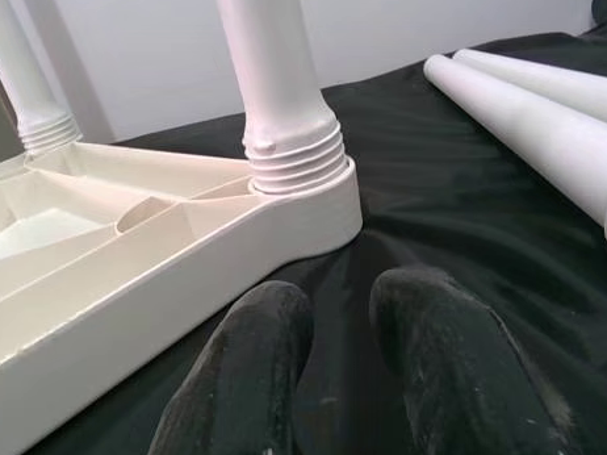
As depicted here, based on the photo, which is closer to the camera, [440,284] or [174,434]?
[174,434]

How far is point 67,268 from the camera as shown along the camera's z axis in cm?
22.8

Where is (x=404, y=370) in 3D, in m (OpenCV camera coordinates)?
(0.016, 0.023, 0.084)

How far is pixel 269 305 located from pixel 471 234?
186mm

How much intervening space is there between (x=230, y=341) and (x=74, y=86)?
58.5cm

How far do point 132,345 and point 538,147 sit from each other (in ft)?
0.71

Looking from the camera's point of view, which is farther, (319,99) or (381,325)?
(319,99)

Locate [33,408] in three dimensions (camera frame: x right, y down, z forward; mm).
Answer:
(-92, 62, 177)

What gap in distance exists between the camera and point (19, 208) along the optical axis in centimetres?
41.2

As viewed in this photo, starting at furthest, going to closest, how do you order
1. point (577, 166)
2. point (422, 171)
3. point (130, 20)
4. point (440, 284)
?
point (130, 20) > point (422, 171) > point (577, 166) > point (440, 284)

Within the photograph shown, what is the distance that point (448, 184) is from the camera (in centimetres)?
31.2

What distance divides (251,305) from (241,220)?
13.9 centimetres

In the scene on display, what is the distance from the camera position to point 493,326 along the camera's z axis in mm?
72

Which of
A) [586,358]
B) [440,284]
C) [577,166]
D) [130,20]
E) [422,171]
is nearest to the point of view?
[440,284]

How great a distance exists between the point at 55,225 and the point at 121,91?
0.24 meters

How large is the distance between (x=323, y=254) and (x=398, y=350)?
7.04 inches

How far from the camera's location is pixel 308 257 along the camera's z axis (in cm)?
26.1

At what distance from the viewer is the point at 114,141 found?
595 millimetres

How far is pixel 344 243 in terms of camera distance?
267 mm

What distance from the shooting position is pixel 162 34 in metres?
0.55

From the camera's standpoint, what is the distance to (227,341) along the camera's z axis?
0.07 metres

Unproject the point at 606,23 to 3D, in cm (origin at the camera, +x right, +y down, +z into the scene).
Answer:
(32.0, -21.5, 56.5)
